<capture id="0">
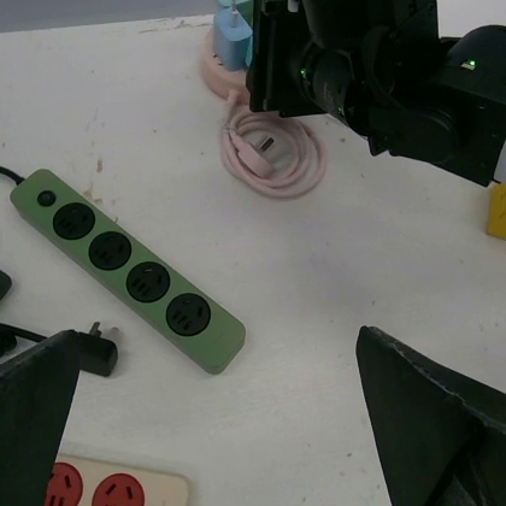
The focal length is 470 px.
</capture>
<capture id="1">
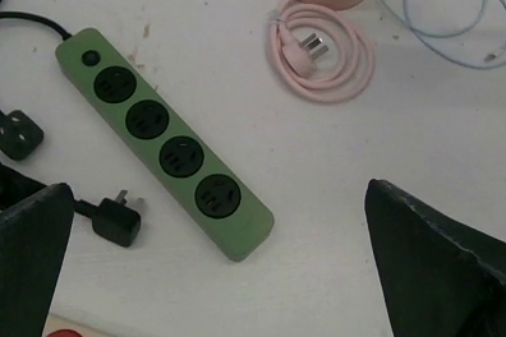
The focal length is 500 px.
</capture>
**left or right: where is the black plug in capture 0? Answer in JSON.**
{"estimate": "left"}

